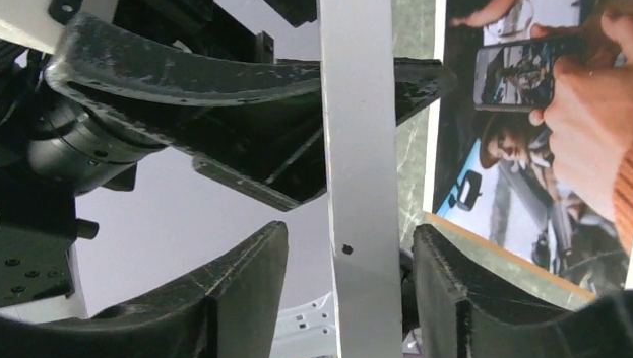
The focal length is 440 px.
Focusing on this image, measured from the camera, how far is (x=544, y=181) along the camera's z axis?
418 mm

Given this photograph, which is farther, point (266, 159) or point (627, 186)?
point (627, 186)

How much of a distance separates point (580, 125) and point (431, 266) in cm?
35.3

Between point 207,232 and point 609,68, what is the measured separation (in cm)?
62.5

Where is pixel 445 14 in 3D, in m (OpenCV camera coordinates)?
(0.158, -0.202, 0.522)

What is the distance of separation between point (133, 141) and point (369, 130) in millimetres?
119

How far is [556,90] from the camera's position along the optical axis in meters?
0.39

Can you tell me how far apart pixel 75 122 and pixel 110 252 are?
0.56 metres

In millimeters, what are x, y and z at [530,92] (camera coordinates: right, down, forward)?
(215, -87, 419)

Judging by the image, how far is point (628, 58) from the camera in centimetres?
32.6

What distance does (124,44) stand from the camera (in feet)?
0.42

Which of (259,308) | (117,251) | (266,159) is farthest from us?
(117,251)

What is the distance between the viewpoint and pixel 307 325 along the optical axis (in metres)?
0.51

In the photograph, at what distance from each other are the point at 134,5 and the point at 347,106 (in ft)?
0.33

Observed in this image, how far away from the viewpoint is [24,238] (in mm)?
225

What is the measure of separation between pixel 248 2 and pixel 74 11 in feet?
1.75

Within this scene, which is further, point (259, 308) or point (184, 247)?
point (184, 247)

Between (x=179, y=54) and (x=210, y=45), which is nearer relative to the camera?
(x=179, y=54)

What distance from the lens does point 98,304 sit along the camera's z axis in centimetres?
71.5

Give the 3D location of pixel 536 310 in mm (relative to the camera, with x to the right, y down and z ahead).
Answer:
(36, 22, 69)

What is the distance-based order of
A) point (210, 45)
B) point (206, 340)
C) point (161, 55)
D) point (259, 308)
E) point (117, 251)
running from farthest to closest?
point (117, 251)
point (210, 45)
point (161, 55)
point (259, 308)
point (206, 340)

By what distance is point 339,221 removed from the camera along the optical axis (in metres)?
0.14

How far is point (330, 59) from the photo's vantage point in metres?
0.13
